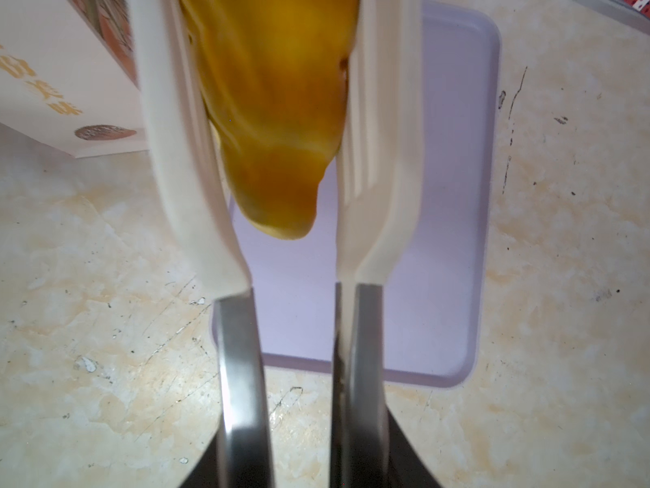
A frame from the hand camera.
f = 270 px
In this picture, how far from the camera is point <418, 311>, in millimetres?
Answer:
About 293 millimetres.
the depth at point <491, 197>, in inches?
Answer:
About 11.8 inches.
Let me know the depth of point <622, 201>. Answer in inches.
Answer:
About 13.3 inches.
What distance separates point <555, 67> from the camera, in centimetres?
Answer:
About 33.5 centimetres.
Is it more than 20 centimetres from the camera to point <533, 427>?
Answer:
Yes.
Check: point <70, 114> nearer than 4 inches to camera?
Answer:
No.
